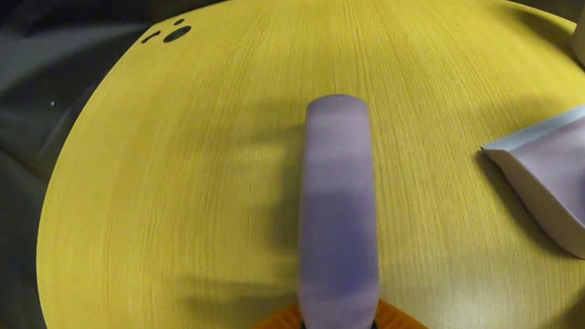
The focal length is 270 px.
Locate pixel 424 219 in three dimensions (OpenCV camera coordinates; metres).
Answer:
(0.077, 0.036, 0.137)

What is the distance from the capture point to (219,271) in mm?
147

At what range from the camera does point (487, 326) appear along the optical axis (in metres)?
0.092

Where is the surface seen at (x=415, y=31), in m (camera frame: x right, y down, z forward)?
(0.125, -0.169, 0.229)

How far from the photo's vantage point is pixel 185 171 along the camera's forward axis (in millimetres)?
192

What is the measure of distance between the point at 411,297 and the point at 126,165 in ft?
0.848

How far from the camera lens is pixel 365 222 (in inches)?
4.29

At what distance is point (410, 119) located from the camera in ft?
0.569

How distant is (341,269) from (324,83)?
0.167 metres

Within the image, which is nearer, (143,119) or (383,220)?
(383,220)

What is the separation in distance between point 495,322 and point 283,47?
1.030 feet

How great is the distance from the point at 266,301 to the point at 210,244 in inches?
2.14

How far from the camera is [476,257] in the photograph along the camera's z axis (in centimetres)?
11.7

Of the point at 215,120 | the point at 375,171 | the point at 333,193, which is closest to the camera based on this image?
the point at 333,193

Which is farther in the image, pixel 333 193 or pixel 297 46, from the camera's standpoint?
pixel 297 46

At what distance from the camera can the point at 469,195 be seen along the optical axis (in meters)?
0.138

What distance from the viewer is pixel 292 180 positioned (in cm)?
16.9

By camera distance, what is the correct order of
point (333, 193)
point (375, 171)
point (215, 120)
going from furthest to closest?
point (215, 120), point (375, 171), point (333, 193)

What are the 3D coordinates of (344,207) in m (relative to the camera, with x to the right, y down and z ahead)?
(0.023, 0.021, 0.112)

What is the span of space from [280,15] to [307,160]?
27.1 cm

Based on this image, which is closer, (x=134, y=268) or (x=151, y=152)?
(x=134, y=268)

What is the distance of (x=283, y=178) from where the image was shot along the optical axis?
0.558 ft

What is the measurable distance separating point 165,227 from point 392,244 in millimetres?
156
